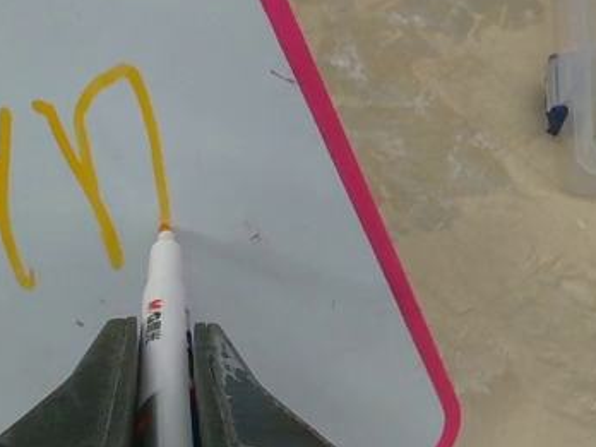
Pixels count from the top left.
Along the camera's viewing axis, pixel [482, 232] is 32.1 centimeters out.
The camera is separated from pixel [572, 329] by 30.7 centimeters.
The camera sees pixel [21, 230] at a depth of 16.7 centimeters.
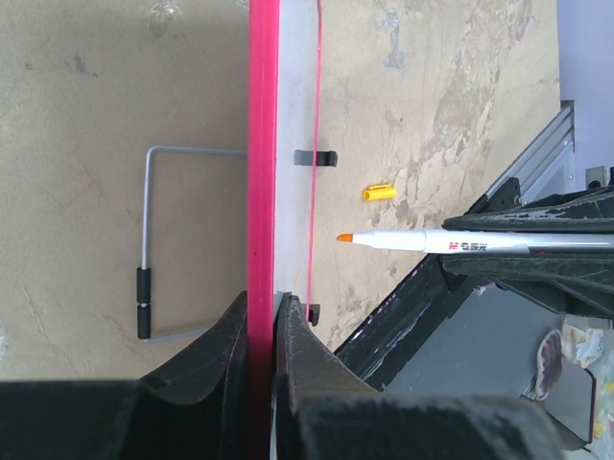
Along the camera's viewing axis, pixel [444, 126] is 51.2 centimeters out.
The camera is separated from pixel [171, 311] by 33.1 centimeters.
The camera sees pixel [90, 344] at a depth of 29.5 centimeters.
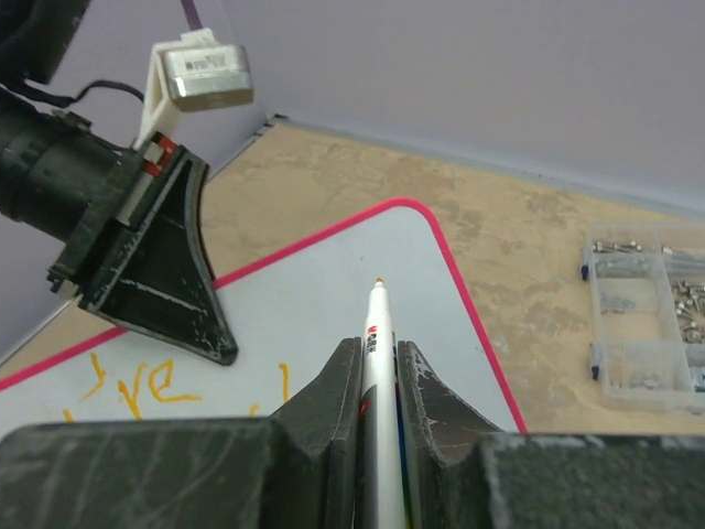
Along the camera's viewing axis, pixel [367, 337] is 14.1 centimeters out.
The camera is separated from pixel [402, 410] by 10.1 centimeters.
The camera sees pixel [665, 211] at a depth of 53.5 centimeters.
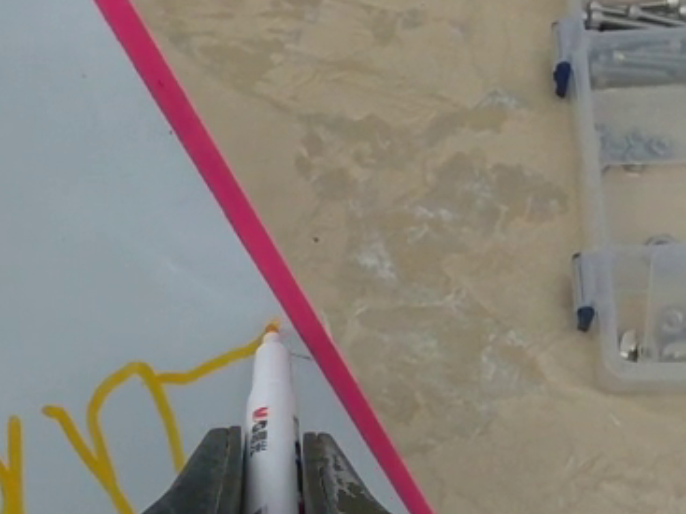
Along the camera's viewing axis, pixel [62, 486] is 17.8 centimeters out.
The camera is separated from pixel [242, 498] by 11.8 centimeters.
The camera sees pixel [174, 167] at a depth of 16.8 centimeters.
